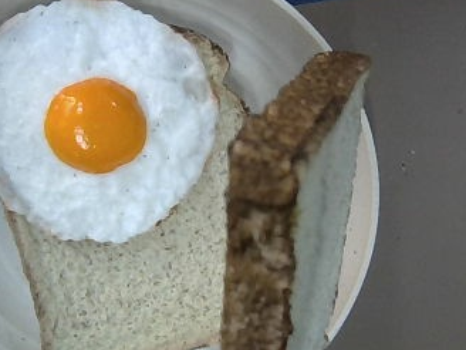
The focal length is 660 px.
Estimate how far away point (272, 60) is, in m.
0.270
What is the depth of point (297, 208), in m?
0.144
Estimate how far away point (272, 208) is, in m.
0.142
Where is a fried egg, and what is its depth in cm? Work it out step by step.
Position in the image: (94, 107)
Endpoints: (30, 221), (144, 13)
Span in the image = √((144 - 30)² + (221 - 13)²) = 237 px
Physical span ≈ 8.9 cm
Depth = focal length × physical span / span in the image = 660 × 8.9 / 237 = 24.8 cm
